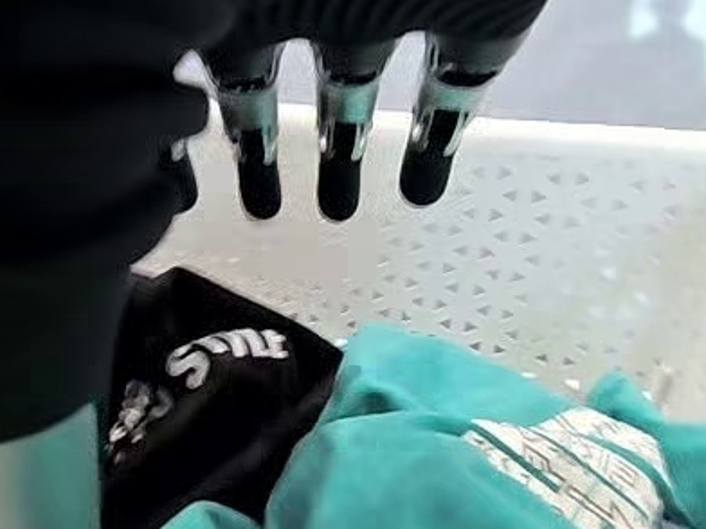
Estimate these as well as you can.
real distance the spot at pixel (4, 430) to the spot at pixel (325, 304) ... 239 mm.
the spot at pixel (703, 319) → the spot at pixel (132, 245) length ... 249 mm.
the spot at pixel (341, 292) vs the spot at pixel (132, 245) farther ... The spot at pixel (341, 292).
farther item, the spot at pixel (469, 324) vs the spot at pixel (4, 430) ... The spot at pixel (469, 324).
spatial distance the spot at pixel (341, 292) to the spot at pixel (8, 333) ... 241 mm.
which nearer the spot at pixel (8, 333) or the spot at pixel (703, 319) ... The spot at pixel (8, 333).
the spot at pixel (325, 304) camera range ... 301 mm.
